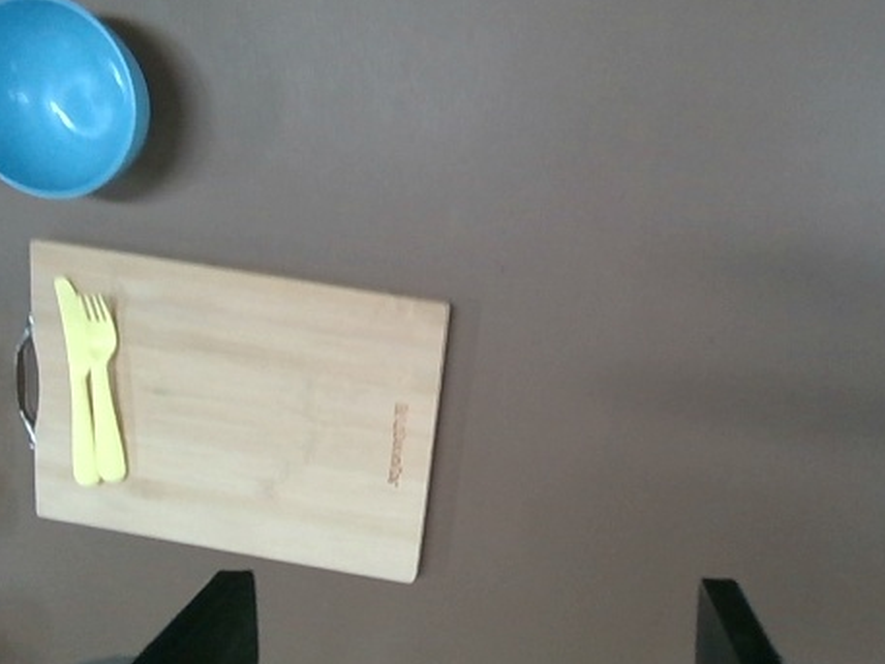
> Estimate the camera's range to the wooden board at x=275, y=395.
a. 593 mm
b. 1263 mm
a
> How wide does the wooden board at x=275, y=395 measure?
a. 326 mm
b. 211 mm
a
